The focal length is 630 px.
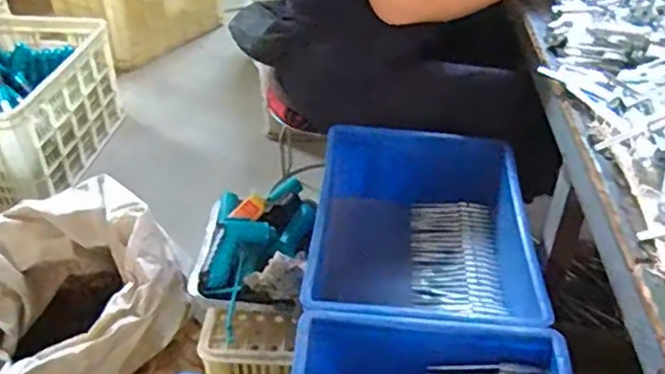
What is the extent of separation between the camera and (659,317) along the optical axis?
51.4 cm

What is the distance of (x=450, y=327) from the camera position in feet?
2.405

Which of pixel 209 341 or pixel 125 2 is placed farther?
pixel 125 2

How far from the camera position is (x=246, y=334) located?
91.5 centimetres

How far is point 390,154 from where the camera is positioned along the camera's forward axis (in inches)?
42.08

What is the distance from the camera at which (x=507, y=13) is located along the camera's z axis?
1086mm

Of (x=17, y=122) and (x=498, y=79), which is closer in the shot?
(x=498, y=79)

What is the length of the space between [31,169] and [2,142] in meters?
0.093

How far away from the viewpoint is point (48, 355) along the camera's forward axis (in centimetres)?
94.6

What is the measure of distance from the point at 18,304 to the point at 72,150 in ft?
1.776

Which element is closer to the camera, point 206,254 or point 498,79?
point 206,254

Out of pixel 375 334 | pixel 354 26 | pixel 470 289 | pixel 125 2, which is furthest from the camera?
pixel 125 2

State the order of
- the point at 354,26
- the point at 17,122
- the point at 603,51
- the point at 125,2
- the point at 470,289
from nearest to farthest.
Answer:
1. the point at 603,51
2. the point at 470,289
3. the point at 354,26
4. the point at 17,122
5. the point at 125,2

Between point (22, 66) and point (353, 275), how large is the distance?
1068 mm

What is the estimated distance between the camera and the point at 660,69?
29.76 inches

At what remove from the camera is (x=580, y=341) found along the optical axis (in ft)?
3.352

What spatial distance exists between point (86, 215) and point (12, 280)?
0.162 m

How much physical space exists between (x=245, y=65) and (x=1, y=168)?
89.8 centimetres

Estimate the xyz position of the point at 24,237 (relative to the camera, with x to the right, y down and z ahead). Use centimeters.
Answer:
(-51.4, 8.4, 105.9)

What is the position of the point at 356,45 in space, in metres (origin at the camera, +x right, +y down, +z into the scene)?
(0.042, -0.251, 1.128)

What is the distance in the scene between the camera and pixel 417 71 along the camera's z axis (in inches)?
45.26

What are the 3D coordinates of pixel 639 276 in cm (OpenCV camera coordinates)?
(27.1, 7.9, 56.0)

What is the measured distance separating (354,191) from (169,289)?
0.357m
